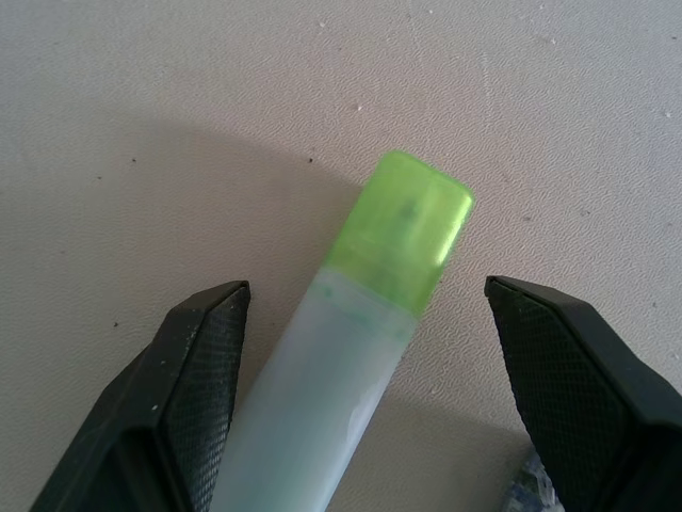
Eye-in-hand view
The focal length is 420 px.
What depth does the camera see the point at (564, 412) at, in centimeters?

I'd say 6.9 centimeters.

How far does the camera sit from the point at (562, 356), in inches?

Roughly 2.8 inches.

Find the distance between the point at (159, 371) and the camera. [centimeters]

Close to 6.3 centimeters.

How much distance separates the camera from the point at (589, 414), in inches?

Estimated at 2.5 inches.

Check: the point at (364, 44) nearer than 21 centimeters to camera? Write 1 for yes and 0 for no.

1

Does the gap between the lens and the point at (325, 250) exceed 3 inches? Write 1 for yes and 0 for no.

1

